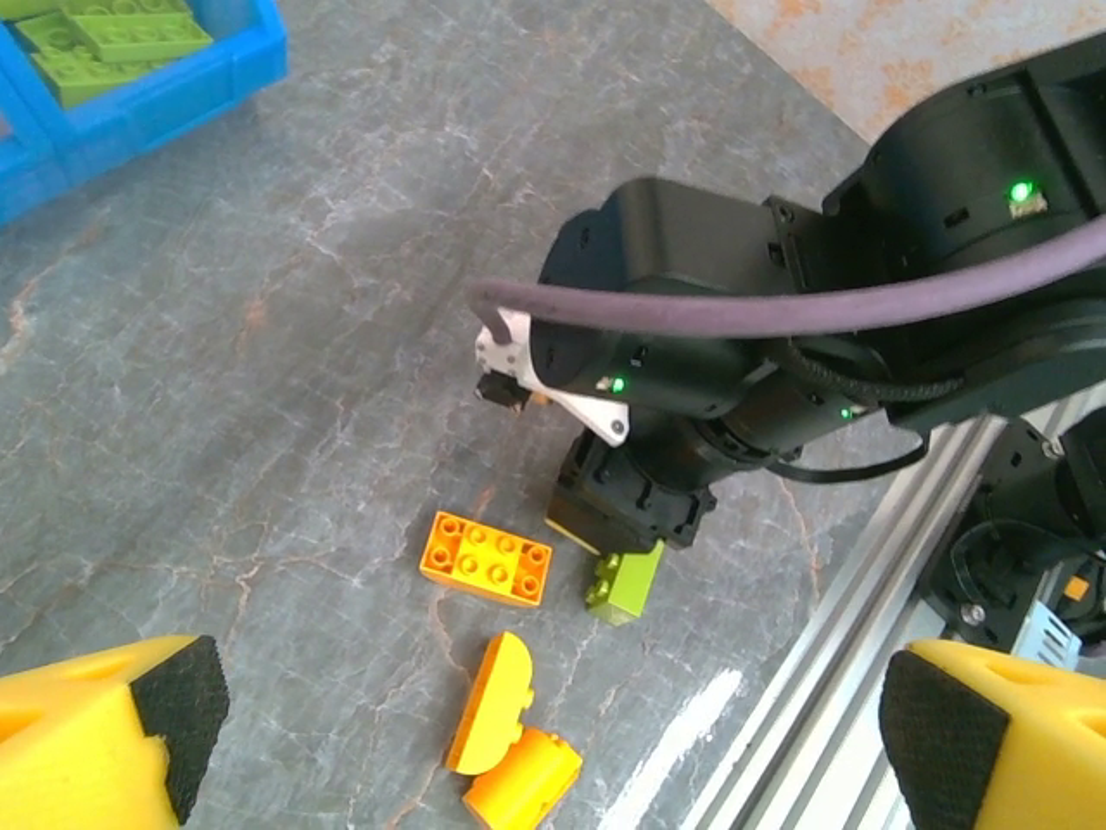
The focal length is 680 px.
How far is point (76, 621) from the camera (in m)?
0.301
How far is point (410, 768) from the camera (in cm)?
31.6
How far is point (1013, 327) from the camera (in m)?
0.164
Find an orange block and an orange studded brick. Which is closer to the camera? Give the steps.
Orange block: at (524, 780), depth ~ 29.6 cm
Orange studded brick: at (486, 561), depth ~ 34.8 cm
Comparison: 29.6 < 34.8
Closer: orange block
